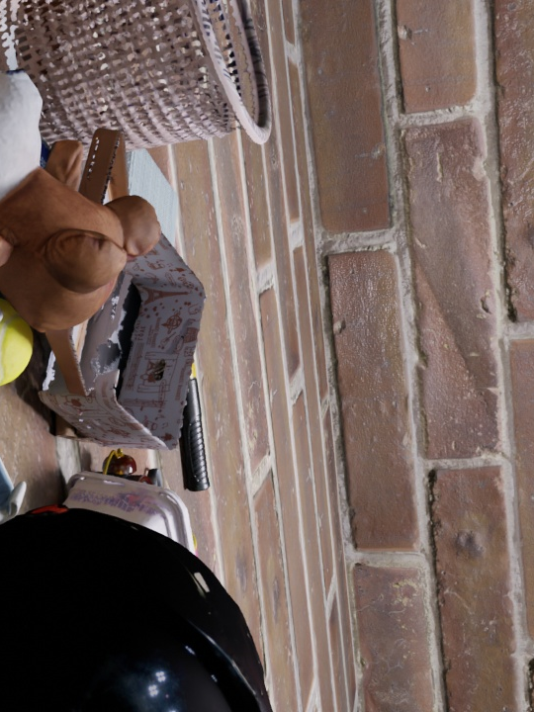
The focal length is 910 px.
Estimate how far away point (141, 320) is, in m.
0.71
